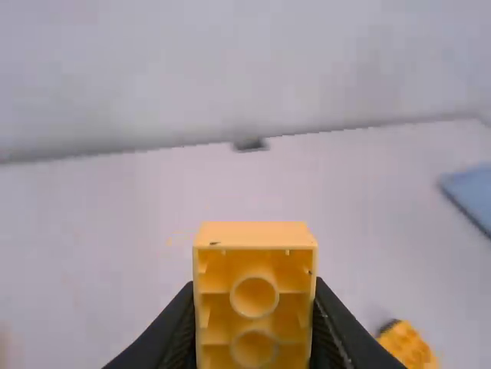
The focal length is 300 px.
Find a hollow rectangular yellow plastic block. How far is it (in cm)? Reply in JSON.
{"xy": [255, 268], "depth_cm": 7.7}
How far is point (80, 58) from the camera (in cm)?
34.8
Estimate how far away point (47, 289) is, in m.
0.30
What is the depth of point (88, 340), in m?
0.28
